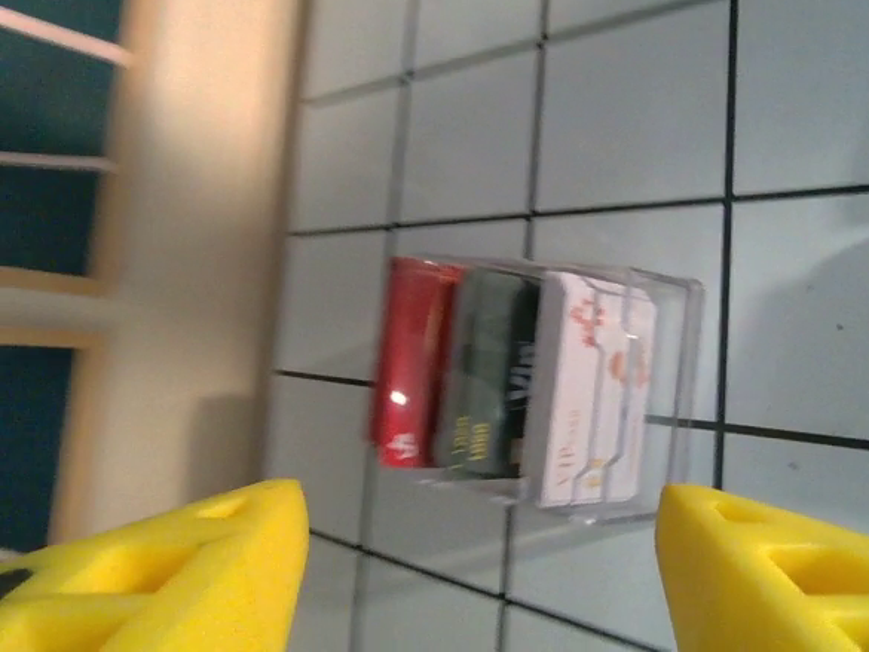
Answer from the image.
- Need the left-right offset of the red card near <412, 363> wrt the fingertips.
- Probably 1.1 inches to the left.
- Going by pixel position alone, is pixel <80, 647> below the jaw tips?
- Yes.
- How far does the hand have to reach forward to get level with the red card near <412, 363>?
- Estimated 5.9 inches.
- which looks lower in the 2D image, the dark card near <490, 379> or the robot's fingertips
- The robot's fingertips are lower in the 2D image.
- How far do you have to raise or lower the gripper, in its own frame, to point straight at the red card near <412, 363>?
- The up/down offset of the red card near <412, 363> from the tool axis, in the gripper's own frame, is 2.6 inches down.
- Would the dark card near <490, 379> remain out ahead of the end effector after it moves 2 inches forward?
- Yes.
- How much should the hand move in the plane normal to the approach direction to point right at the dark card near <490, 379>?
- The gripper should go 0.2 inches to the right and 2.7 inches down.
